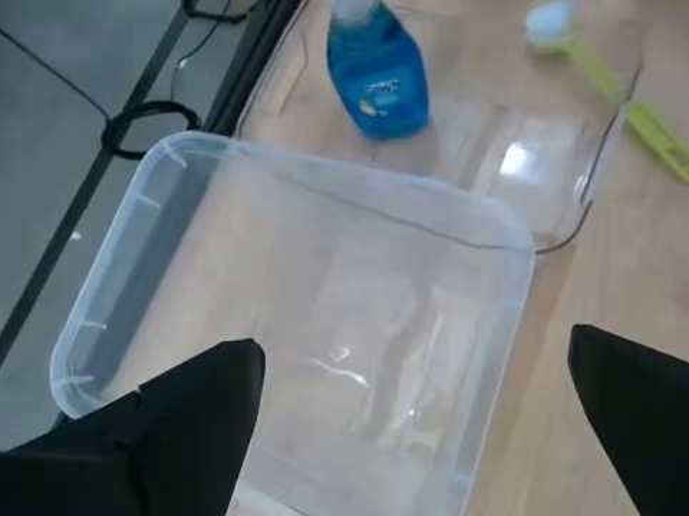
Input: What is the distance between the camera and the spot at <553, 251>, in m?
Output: The spot at <553, 251> is at a depth of 0.363 meters.
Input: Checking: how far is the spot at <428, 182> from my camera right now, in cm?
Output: The distance between the lens and the spot at <428, 182> is 25.2 centimeters.
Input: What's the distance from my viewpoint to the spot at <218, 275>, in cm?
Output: The z-distance from the camera to the spot at <218, 275> is 44.5 centimeters.
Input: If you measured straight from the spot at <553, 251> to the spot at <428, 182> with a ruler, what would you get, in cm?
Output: Going straight from the spot at <553, 251> to the spot at <428, 182> covers 16.8 centimeters.
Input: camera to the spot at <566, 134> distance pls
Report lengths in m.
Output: From the lens, the spot at <566, 134> is about 0.386 meters away.
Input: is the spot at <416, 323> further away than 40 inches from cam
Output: no
